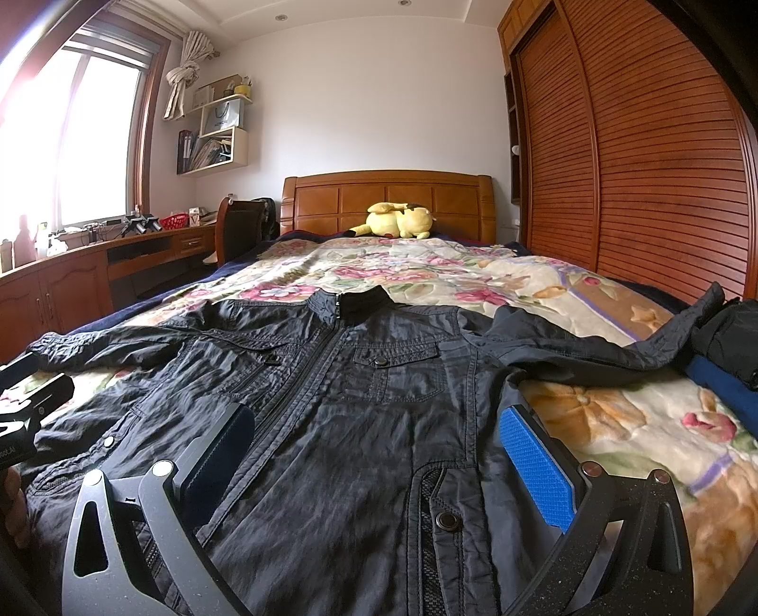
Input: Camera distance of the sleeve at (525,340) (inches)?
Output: 14.5
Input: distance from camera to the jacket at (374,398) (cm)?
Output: 31.3
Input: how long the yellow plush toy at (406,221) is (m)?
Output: 0.441
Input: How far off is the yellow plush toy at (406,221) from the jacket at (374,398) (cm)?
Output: 168.7
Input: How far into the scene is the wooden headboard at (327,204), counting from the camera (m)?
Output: 2.103
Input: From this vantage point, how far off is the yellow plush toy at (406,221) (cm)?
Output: 181.5
